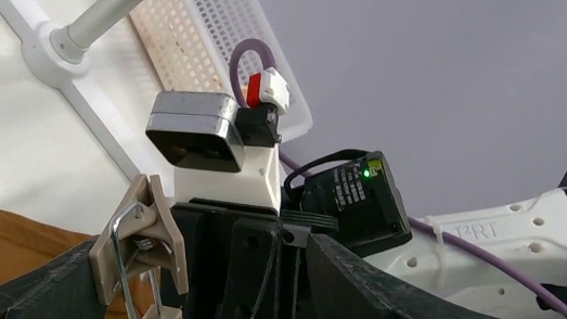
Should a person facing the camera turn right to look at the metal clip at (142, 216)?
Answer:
yes
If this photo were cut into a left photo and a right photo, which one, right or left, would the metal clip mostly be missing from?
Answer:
right
